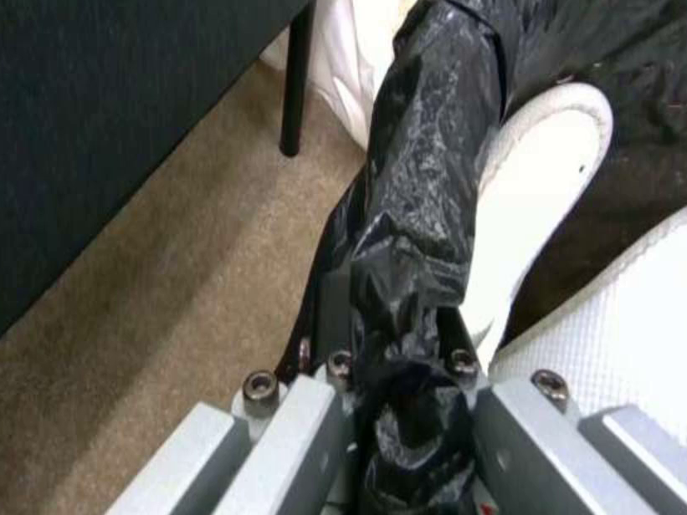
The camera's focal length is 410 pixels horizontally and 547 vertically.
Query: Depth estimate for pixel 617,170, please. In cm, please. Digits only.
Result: 18.8
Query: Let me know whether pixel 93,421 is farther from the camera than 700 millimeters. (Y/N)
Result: N.
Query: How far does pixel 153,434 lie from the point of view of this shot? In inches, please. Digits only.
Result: 14.2
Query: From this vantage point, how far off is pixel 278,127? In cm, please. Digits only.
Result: 53.5
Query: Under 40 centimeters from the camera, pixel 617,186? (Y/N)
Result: Y.
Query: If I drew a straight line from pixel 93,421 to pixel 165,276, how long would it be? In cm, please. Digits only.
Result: 12.1
